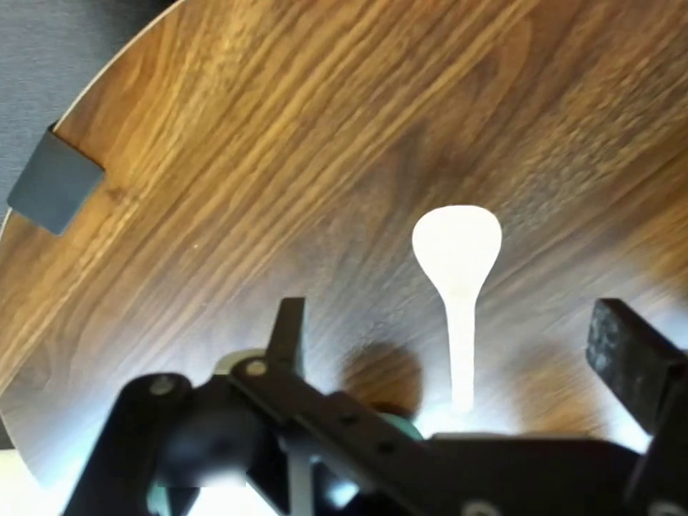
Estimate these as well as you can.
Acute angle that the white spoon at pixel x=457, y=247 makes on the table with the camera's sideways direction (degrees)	86 deg
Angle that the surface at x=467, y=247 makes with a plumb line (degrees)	86 deg
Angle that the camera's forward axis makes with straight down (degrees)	37 deg
